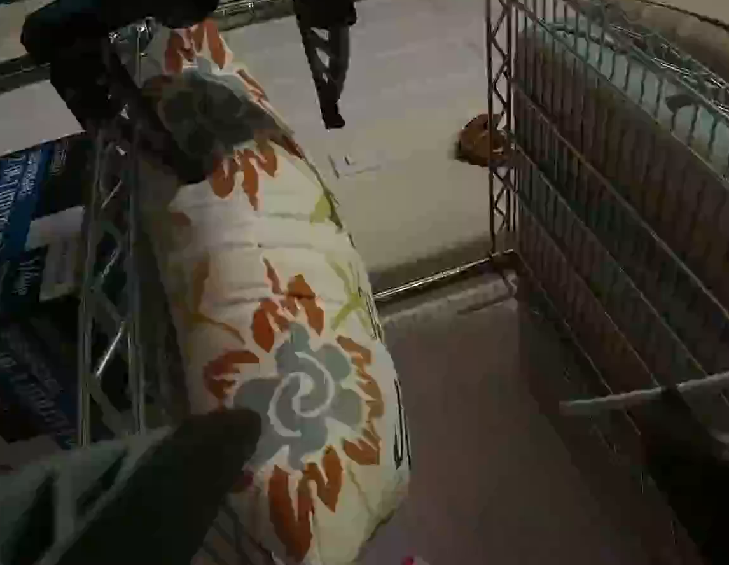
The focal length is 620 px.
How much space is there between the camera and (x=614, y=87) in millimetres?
457

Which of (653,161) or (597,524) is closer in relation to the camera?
(653,161)

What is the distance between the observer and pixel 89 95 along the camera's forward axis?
288 mm

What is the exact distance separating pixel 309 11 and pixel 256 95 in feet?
0.23

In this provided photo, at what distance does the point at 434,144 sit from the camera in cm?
119.7

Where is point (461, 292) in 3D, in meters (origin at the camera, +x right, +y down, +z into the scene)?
(0.162, 0.017, 1.050)

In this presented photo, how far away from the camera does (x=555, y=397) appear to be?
2.686 feet

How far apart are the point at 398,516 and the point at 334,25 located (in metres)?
0.67

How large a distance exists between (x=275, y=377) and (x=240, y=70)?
184 mm

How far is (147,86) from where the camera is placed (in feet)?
1.14

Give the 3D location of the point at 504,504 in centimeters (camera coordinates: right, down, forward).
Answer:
(17.8, 29.1, 78.8)

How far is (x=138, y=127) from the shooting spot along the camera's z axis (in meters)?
0.31

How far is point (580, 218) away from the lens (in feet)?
1.96

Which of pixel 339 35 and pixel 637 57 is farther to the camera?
pixel 637 57

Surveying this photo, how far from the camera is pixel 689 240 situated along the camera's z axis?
432 millimetres

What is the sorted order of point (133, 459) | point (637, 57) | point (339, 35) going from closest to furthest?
point (133, 459) → point (339, 35) → point (637, 57)

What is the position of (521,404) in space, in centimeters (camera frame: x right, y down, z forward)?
(22.4, 17.8, 88.0)

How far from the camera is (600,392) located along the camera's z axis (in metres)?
0.68

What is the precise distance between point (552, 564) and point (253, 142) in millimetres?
641

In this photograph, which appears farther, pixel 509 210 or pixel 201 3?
pixel 509 210

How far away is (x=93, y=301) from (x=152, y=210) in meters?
0.06

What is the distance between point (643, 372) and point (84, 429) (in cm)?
49.8

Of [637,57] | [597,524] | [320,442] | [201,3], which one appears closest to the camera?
[201,3]
